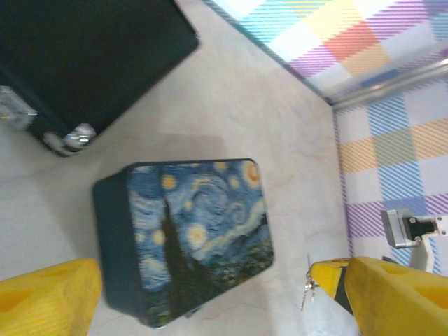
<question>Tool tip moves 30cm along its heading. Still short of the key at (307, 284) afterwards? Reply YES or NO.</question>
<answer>NO</answer>
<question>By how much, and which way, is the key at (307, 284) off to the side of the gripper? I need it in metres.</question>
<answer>0.101m to the right</answer>
